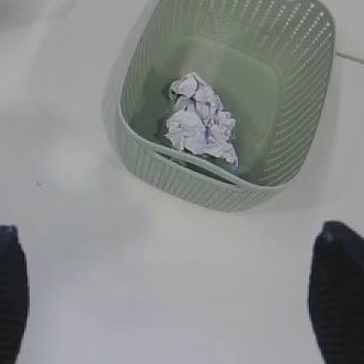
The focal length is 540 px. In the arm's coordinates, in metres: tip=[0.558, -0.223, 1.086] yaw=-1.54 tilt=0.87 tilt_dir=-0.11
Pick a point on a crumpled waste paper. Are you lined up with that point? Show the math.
Crumpled waste paper: at (202, 116)
Going straight down, the gripper lands at: (87, 335)
Error right in the image ≈ 0.085 m
Error up in the image ≈ 0.171 m
Image right, in the arm's axes = (cos(yaw), sin(yaw)) = (cos(-1.54), sin(-1.54)) = (0.031, -1.000)
Image up, in the arm's axes = (-sin(yaw), cos(yaw)) = (1.000, 0.031)
Move = error right × image right + error up × image up = 0.085 × (0.031, -1.000) + 0.171 × (1.000, 0.031) = (0.174, -0.080) m
Target = tip + move = (0.558, -0.223) + (0.174, -0.080) = (0.732, -0.303) m
Distance to move = √(0.174² + (-0.080)²) = 0.192 m
Lined up (within 0.02 m)? 0.192 ≥ 0.02, so no
